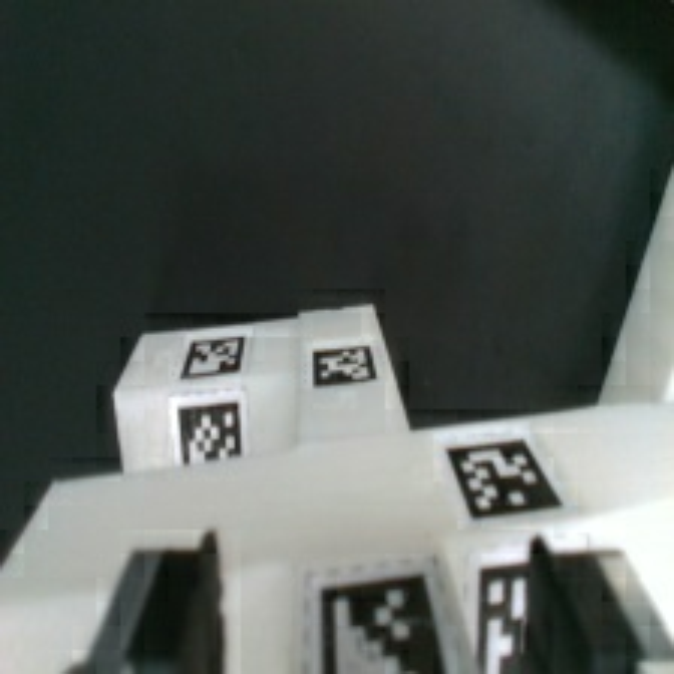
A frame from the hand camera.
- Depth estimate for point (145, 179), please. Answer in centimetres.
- 17.6 cm
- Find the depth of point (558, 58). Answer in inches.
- 7.0 in
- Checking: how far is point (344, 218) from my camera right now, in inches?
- 7.2 in
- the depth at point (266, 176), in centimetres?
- 17.8 cm
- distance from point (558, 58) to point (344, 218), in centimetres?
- 8.6 cm
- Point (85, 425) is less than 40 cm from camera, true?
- yes
